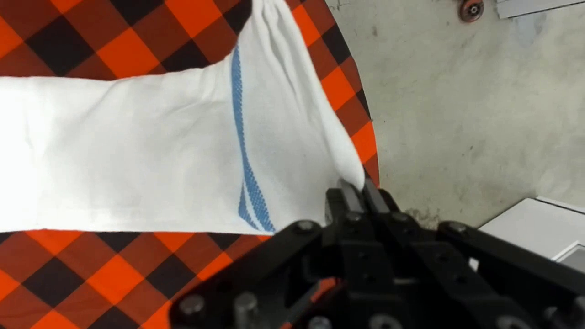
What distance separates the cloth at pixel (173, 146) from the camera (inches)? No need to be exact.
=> 13 inches.
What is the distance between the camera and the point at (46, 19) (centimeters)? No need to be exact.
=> 30 centimeters.
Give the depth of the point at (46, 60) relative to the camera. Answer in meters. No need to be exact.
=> 0.30 meters.
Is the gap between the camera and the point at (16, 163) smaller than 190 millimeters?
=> No.
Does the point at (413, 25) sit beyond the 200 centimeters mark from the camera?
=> No.
